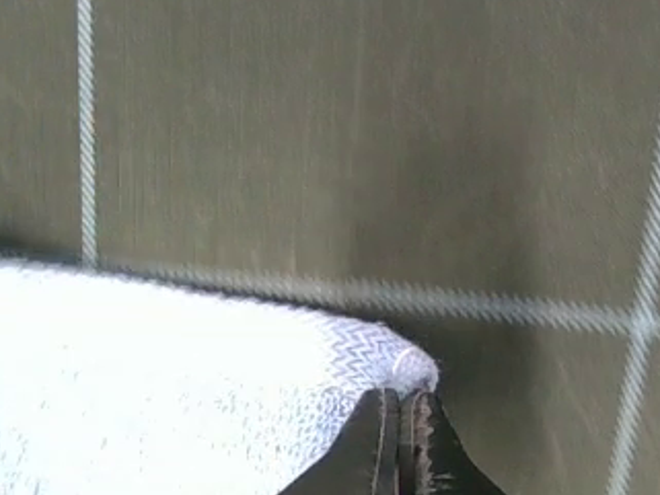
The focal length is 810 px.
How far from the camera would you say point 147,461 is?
168 millimetres

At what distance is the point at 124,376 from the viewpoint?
0.166 meters

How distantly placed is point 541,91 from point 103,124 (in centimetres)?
8.4

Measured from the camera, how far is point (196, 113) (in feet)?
0.517

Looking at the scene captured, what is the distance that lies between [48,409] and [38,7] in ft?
0.263

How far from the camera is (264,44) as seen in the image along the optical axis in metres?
0.152

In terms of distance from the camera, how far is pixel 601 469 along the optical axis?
0.144 metres

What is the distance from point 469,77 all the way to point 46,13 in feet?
0.270

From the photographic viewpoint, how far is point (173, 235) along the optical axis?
163mm

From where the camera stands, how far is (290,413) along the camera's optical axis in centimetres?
15.7

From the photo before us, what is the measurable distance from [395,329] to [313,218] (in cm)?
2.6

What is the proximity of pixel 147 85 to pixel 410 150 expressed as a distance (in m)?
0.052

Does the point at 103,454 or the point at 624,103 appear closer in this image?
the point at 624,103

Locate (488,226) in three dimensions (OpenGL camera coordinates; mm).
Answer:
(29, 4, -144)

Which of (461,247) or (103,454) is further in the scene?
(103,454)

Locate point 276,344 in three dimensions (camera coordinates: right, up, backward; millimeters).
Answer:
(-10, -18, -153)

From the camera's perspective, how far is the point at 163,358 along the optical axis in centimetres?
16.2

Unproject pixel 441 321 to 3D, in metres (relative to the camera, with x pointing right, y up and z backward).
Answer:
(0.021, -0.014, -0.149)

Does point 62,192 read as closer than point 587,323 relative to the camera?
No

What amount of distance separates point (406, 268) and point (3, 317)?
0.274ft

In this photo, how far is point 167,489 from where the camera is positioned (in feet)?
0.550
